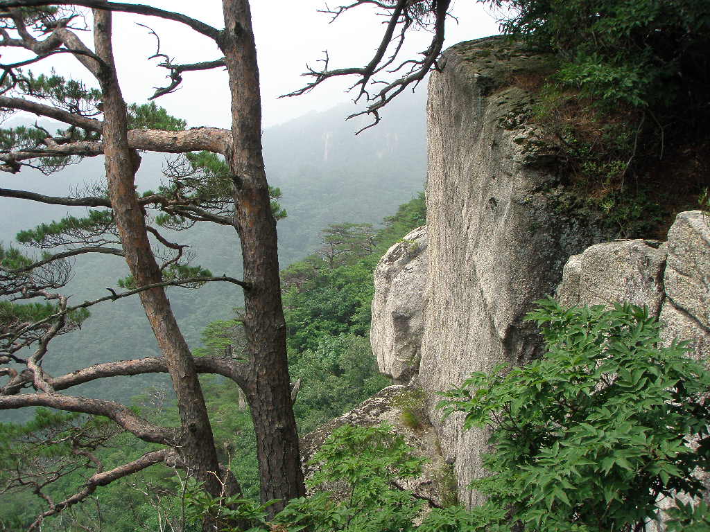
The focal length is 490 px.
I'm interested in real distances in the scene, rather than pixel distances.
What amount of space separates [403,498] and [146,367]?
10.0ft

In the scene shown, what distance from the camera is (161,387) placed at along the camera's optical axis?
32.0 m

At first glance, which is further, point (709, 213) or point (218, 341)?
point (218, 341)

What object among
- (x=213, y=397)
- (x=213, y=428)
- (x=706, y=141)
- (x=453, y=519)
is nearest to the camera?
(x=453, y=519)

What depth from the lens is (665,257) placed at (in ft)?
10.1

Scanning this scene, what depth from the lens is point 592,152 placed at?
14.7 ft

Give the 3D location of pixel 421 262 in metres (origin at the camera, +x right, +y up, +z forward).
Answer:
(1.55, 0.09, 11.42)

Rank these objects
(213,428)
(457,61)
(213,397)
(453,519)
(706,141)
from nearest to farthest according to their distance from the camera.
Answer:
(453,519), (706,141), (457,61), (213,428), (213,397)

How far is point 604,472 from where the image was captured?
182 centimetres

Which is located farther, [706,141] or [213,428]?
[213,428]

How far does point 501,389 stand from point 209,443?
3473 millimetres

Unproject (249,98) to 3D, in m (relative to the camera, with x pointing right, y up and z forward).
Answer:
(-0.99, 1.58, 4.58)

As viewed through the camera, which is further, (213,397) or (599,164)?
(213,397)

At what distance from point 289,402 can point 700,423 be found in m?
3.48

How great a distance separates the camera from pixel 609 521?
7.29ft

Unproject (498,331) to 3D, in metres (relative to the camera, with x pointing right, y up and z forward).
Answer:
(1.38, -0.63, 4.67)

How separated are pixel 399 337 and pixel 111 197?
752 centimetres

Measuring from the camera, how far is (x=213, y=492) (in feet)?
15.0

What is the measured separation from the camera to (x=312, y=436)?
26.9 feet

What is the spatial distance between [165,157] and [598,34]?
552 cm

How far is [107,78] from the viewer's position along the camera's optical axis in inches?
186

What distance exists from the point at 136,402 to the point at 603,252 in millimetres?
26613

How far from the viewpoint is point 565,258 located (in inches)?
170
